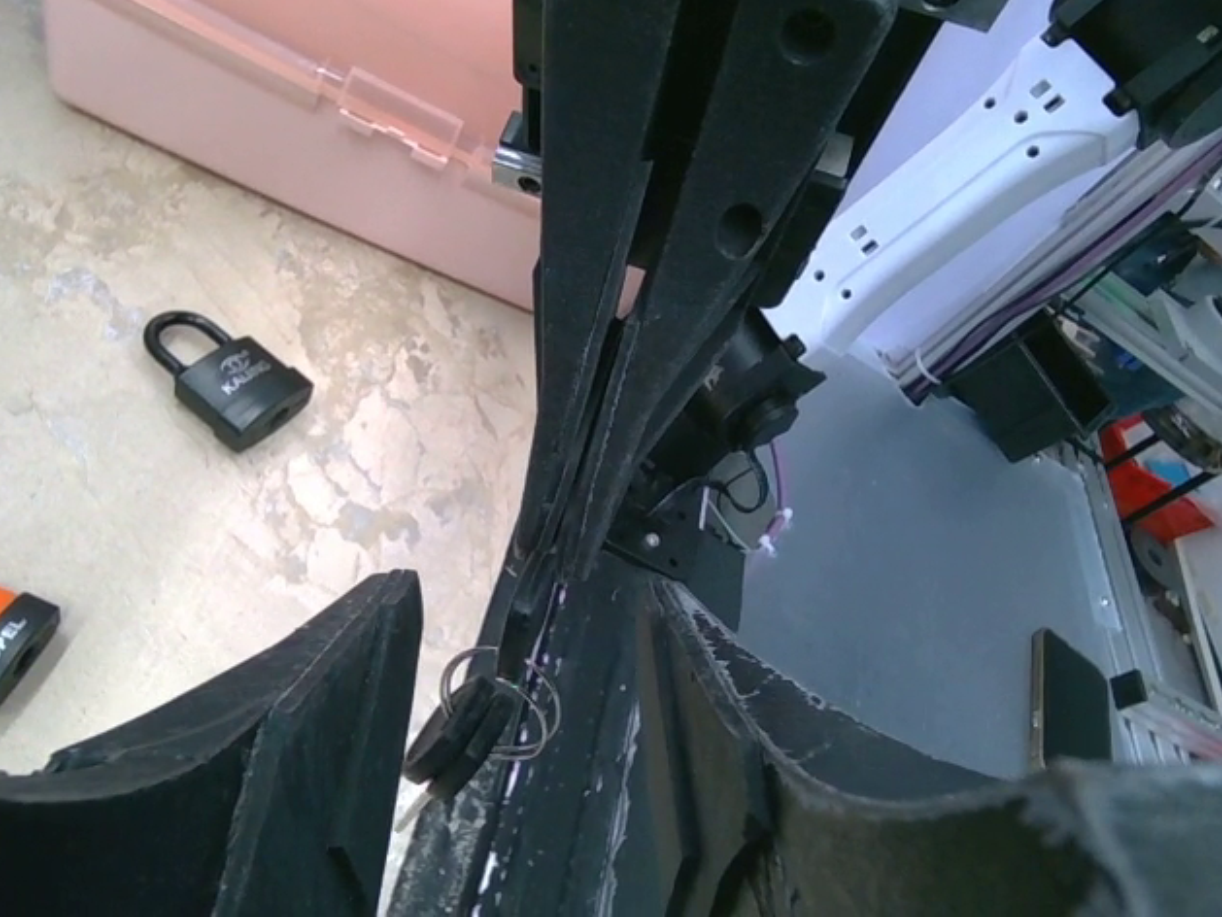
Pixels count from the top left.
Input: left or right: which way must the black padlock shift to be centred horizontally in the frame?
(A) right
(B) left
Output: A
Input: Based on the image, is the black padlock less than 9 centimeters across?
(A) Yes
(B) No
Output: A
